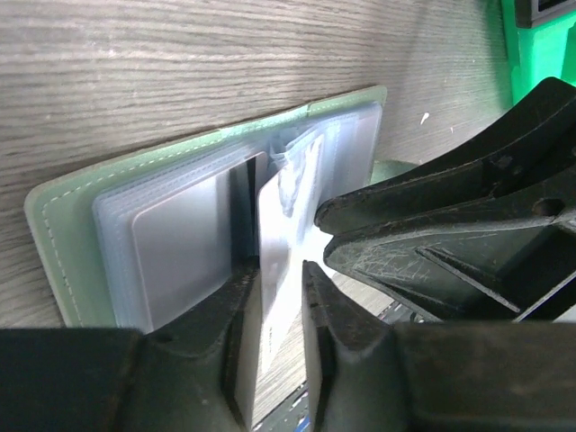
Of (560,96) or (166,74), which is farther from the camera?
(560,96)

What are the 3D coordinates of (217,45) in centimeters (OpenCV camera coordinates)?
(-2.0, -4.8, 11.0)

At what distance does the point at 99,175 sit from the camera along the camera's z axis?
0.325 ft

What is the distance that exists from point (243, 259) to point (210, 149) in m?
0.05

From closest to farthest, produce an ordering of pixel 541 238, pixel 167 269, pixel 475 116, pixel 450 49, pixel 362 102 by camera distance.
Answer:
pixel 167 269 < pixel 541 238 < pixel 362 102 < pixel 450 49 < pixel 475 116

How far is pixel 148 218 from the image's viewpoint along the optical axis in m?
0.11

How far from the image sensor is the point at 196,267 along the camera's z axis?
133 mm

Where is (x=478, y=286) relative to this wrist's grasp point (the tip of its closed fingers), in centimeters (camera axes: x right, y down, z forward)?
(7.6, 0.8, 0.0)

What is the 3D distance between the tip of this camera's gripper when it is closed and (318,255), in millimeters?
46

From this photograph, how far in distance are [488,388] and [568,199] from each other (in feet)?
0.42

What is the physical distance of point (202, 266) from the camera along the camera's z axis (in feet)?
0.44

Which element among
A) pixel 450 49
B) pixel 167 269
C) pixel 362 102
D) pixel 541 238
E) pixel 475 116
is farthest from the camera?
pixel 475 116

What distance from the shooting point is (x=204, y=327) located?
0.08 m

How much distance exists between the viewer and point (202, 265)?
0.14 metres

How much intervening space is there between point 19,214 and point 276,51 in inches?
3.48

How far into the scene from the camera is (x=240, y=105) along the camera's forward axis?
0.13 meters

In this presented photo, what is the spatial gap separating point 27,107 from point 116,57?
2.3 centimetres

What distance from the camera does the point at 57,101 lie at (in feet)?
0.28

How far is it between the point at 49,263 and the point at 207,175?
1.97 inches

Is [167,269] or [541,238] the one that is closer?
[167,269]

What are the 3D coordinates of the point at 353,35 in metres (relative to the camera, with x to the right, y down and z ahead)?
(0.026, -0.072, 0.156)

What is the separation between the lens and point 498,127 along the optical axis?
0.17 metres

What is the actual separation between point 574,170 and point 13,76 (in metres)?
0.17

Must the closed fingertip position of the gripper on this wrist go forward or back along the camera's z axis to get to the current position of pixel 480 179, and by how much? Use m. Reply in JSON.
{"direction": "forward", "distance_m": 0.020}

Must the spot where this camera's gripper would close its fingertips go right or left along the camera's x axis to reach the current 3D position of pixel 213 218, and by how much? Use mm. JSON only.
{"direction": "left", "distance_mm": 22}

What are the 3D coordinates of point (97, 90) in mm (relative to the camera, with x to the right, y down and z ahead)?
(-44, -29, 90)

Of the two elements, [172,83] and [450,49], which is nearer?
[172,83]
